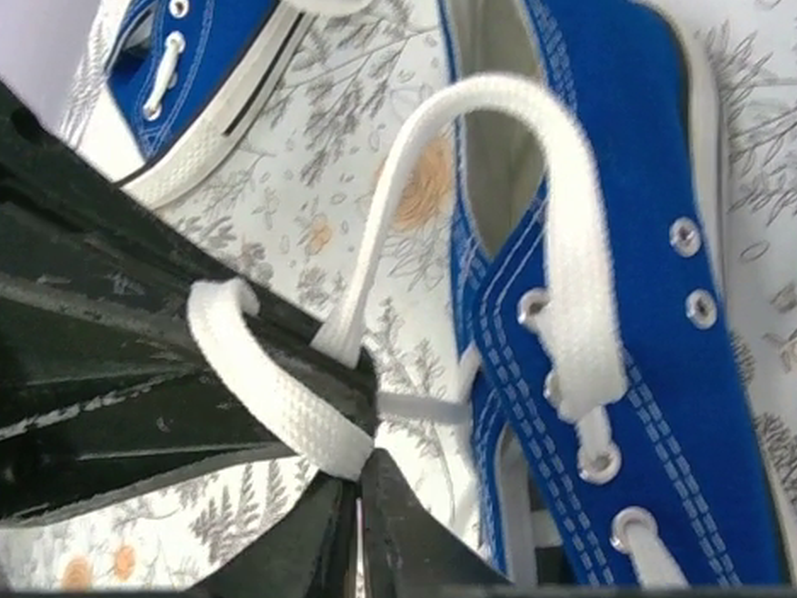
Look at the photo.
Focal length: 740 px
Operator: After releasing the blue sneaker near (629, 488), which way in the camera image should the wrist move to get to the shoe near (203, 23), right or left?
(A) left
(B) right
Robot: A
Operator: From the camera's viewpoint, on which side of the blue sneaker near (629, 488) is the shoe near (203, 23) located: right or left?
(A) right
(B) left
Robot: B
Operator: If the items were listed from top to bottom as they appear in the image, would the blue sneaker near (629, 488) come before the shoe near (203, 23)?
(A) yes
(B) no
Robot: B
